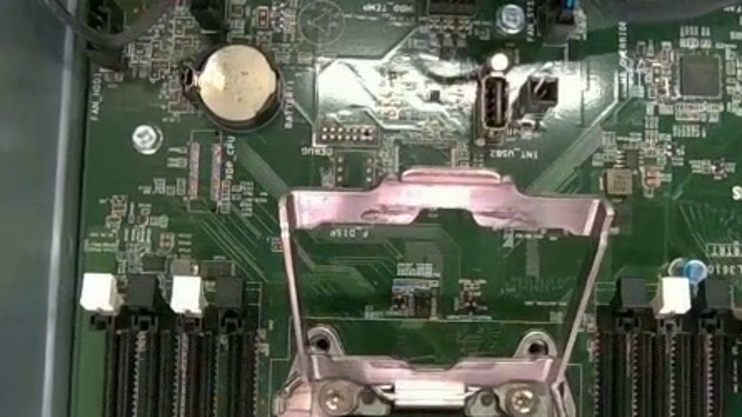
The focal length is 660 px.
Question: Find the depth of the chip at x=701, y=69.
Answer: Roughly 17.8 centimeters from the viewpoint.

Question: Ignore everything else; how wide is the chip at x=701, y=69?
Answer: I'd say 1.1 centimeters.

